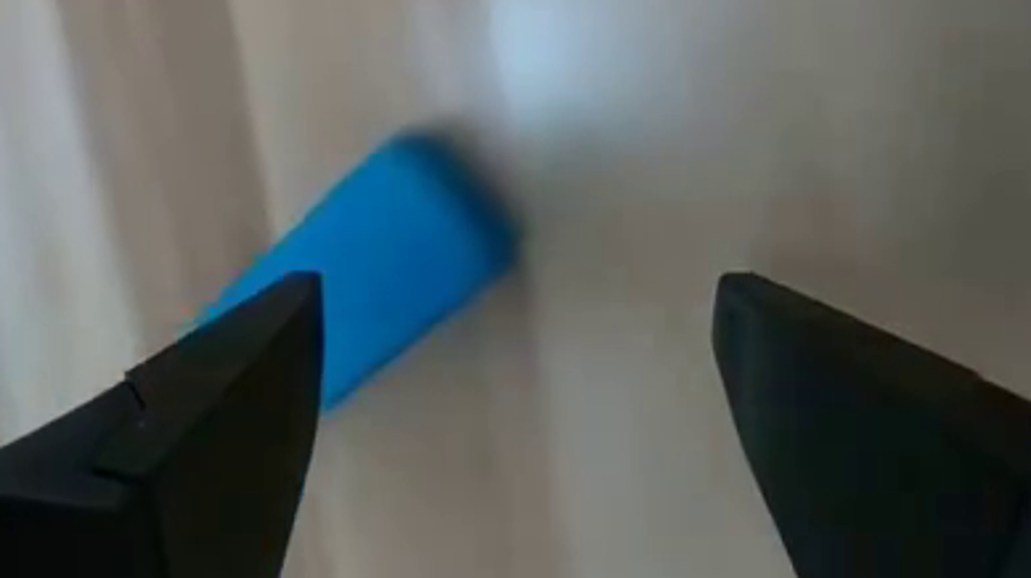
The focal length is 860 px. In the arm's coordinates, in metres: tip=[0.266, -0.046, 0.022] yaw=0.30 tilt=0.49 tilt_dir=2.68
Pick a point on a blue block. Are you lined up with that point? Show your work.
Blue block: pixel (367, 271)
Spot straight below the gripper: (555, 298)
Gap right in the image ≈ -0.025 m
Gap up in the image ≈ 0.005 m
Image right, in the arm's axes = (cos(yaw), sin(yaw)) = (cos(0.30), sin(0.30)) = (0.955, 0.296)
Image up, in the arm's axes = (-sin(yaw), cos(yaw)) = (-0.296, 0.955)
Move = gap right · image right + gap up · image up = -0.025 · (0.955, 0.296) + 0.005 · (-0.296, 0.955) = (-0.025, -0.003) m
Goal = tip + move = (0.266, -0.046) + (-0.025, -0.003) = (0.241, -0.049) m
Length of the move = √((-0.025)² + (-0.003)²) = 0.025 m
Lined up (within 0.02 m)? 0.025 ≥ 0.02, so no
